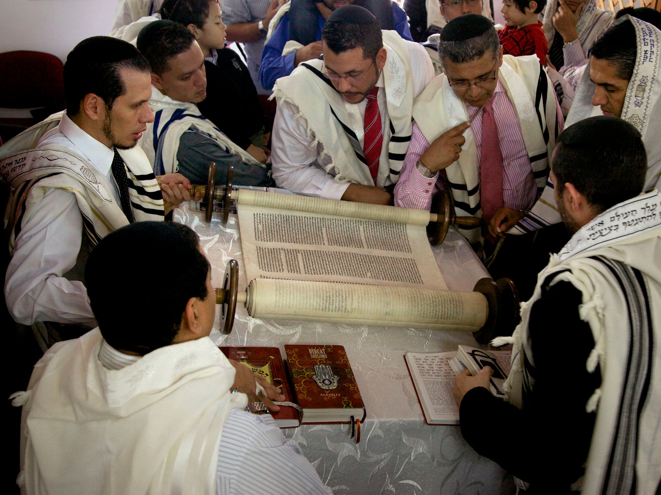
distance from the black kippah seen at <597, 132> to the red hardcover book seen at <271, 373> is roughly seventy-nine centimetres
